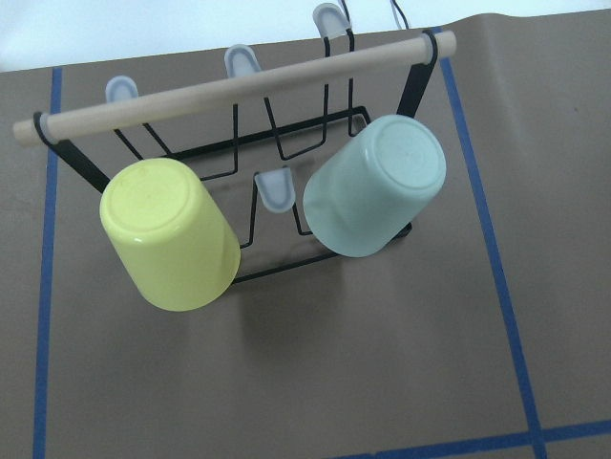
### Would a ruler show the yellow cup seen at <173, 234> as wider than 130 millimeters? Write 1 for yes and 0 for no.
0

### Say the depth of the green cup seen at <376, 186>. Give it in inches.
Around 9.3 inches.

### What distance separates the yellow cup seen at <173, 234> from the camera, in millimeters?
Approximately 231 millimeters.

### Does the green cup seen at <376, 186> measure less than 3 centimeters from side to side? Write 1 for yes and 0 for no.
0

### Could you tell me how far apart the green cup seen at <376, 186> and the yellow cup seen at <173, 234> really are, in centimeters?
11.0 centimeters or so.

